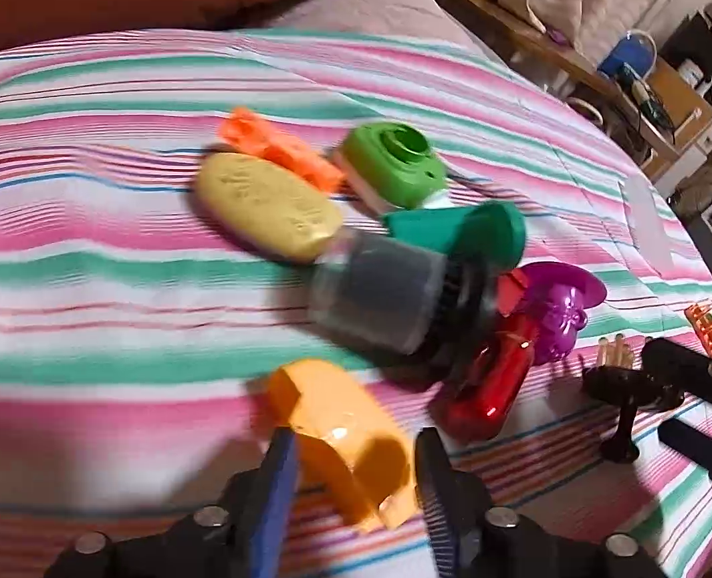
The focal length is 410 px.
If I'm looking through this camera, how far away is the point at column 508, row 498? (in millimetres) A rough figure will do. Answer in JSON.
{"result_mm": 157}
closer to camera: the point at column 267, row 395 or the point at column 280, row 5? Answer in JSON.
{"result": "point at column 267, row 395"}
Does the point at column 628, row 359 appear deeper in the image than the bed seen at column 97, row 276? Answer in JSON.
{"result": true}
